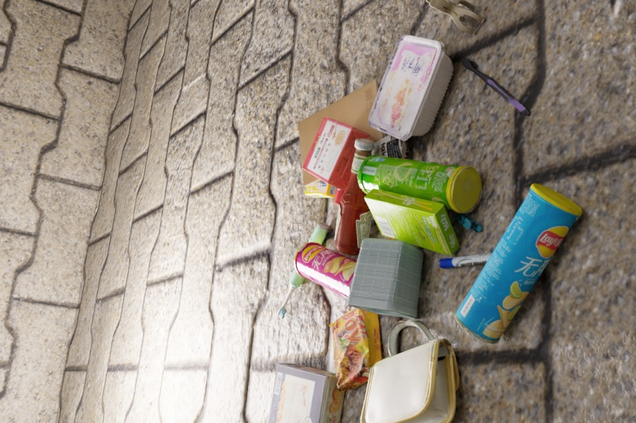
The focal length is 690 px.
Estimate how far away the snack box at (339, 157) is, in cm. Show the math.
Edge pixels: (349, 125), (324, 182)
Real size parallel to the image plane ≈ 11.7 cm
Size in the image = √((349 - 324)² + (182 - 125)²) = 62 px
Distance = focal length × real size / size in the image = 690 × 11.7 / 62 = 130.2 cm
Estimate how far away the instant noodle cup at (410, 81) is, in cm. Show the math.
Edge pixels: (431, 39), (393, 136)
Real size parallel to the image plane ≈ 18.0 cm
Size in the image = √((431 - 393)² + (136 - 39)²) = 104 px
Distance = focal length × real size / size in the image = 690 × 18.0 / 104 = 119.4 cm
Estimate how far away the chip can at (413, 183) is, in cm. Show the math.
Edge pixels: (357, 172), (481, 193)
Real size parallel to the image plane ≈ 20.0 cm
Size in the image = √((481 - 357)² + (193 - 172)²) = 126 px
Distance = focal length × real size / size in the image = 690 × 20.0 / 126 = 109.5 cm
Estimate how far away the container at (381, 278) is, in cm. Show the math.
Edge pixels: (392, 240), (381, 314)
Real size parallel to the image plane ≈ 12.0 cm
Size in the image = √((392 - 381)² + (314 - 240)²) = 75 px
Distance = focal length × real size / size in the image = 690 × 12.0 / 75 = 110.4 cm
